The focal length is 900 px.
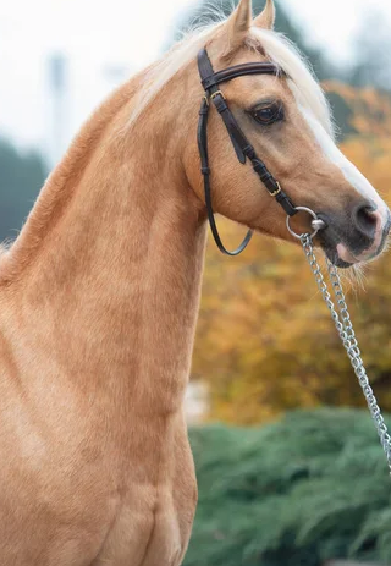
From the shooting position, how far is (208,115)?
9.27 feet

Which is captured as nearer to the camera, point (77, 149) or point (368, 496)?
point (77, 149)

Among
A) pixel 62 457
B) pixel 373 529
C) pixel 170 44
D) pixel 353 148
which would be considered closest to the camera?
pixel 62 457

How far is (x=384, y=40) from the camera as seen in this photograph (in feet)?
123

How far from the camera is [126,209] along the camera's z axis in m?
2.90

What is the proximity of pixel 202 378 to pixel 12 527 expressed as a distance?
7547 millimetres

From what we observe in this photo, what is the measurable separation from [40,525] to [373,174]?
6084 millimetres

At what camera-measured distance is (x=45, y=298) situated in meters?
2.96

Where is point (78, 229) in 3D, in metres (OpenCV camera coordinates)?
(-0.38, -0.18, 2.95)

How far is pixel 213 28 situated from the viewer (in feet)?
9.77

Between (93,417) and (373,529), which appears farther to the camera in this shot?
(373,529)

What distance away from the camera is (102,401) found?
2.81 meters

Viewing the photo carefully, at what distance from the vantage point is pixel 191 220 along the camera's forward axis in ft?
9.56

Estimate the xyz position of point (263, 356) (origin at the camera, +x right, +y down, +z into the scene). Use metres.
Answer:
(0.60, 0.65, 7.99)

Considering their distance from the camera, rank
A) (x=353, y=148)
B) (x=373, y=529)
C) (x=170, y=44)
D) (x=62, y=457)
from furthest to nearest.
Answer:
(x=353, y=148) > (x=373, y=529) > (x=170, y=44) > (x=62, y=457)

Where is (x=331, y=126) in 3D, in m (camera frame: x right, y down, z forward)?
(0.44, -0.50, 2.89)

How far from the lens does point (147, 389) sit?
9.36 feet

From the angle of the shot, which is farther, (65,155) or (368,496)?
(368,496)

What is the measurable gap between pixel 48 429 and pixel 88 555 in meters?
0.39

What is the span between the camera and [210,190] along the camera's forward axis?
9.28 feet

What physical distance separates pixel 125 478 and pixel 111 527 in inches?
5.8

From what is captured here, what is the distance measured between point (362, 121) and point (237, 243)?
196 centimetres

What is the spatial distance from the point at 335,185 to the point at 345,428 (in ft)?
12.2
